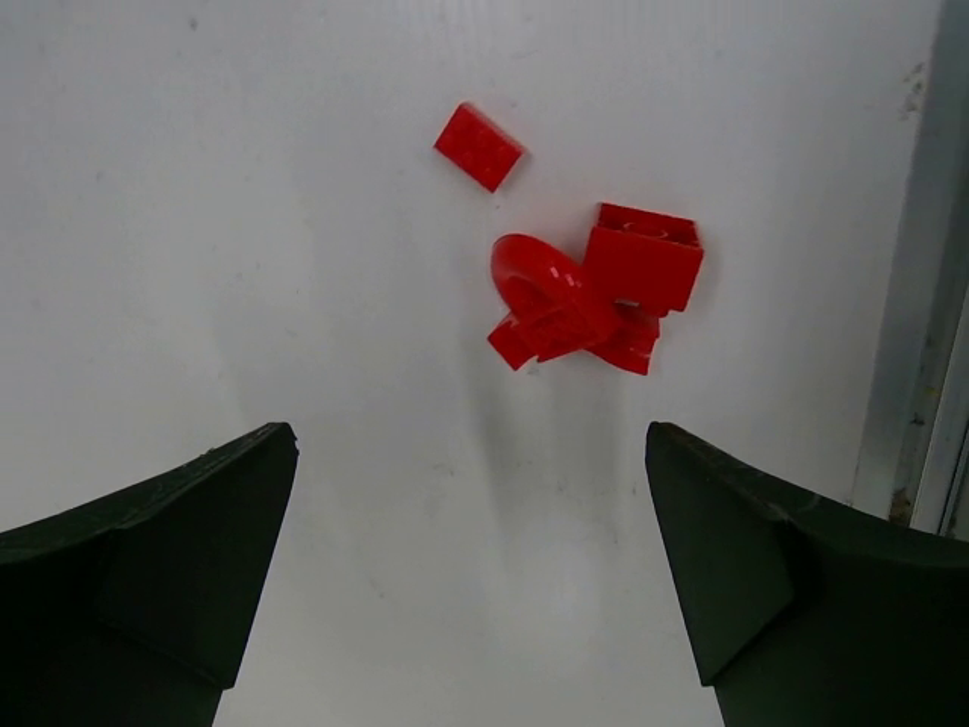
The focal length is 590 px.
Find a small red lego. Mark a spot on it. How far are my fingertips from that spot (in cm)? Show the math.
Where the fingertips would meet: pixel (465, 437), depth: about 14.9 cm
Small red lego: pixel (473, 140), depth: about 18.0 cm
Forward = object depth - fingertip depth = 18.0 - 14.9 = 3.1 cm
Right of the fingertips: about 0.1 cm
Down from the fingertips: about -8.7 cm
Total distance = sqrt(forward^2 + right^2 + down^2) = sqrt(3.1^2 + 0.1^2 + (-8.7)^2) = 9.2 cm
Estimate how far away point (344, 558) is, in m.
0.29
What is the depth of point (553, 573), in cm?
26.8
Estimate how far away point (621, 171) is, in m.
0.18
